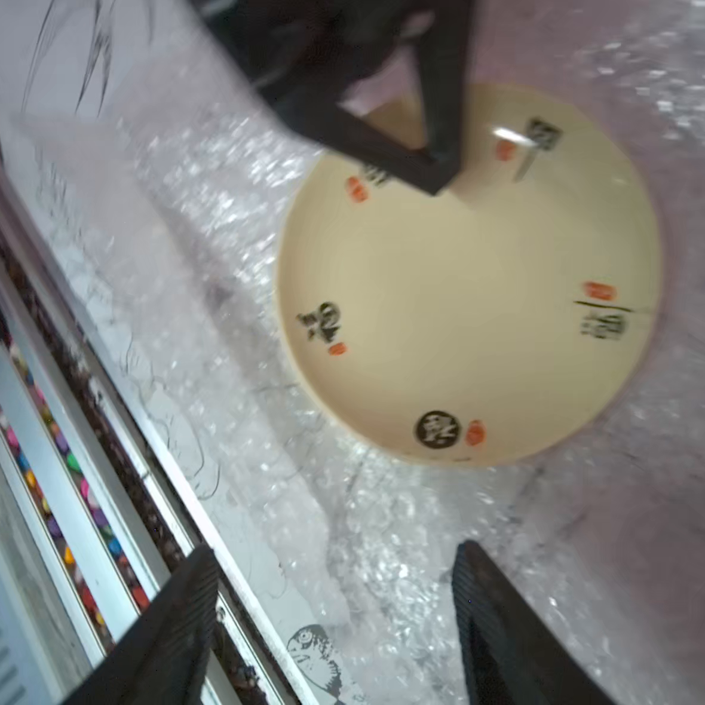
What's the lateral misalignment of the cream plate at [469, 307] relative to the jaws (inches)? right 2.4 in
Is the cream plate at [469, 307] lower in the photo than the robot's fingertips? no
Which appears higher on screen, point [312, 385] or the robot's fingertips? point [312, 385]
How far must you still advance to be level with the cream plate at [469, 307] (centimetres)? 10.8 cm
